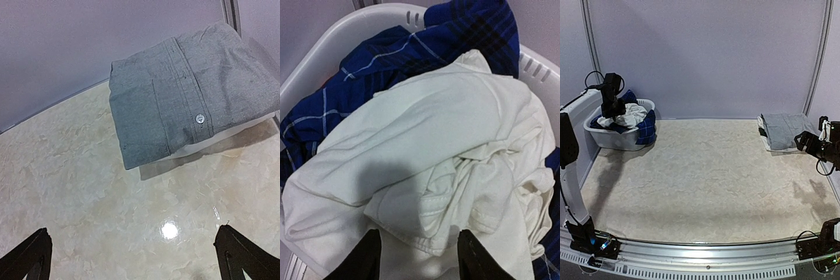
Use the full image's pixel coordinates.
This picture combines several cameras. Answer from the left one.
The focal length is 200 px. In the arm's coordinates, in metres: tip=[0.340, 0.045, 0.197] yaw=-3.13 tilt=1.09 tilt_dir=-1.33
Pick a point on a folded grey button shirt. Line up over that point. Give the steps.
Folded grey button shirt: pixel (195, 99)
Going straight down, the gripper lands at: (189, 250)
Offset right in the picture: about 0.051 m
Offset up in the picture: about 0.184 m
Picture right, in the arm's axes = (cos(yaw), sin(yaw)) = (cos(-3.13), sin(-3.13)) = (-1.000, -0.012)
Picture up, in the arm's axes = (-sin(yaw), cos(yaw)) = (0.012, -1.000)
Move = offset right * picture right + offset up * picture up = 0.051 * (-1.000, -0.012) + 0.184 * (0.012, -1.000) = (-0.049, -0.185) m
Target = tip + move = (0.340, 0.045) + (-0.049, -0.185) = (0.291, -0.140) m
Distance to move = sqrt((-0.049)^2 + (-0.185)^2) = 0.191 m
Lined up before moving (within 0.02 m)? 0.191 >= 0.02, so no
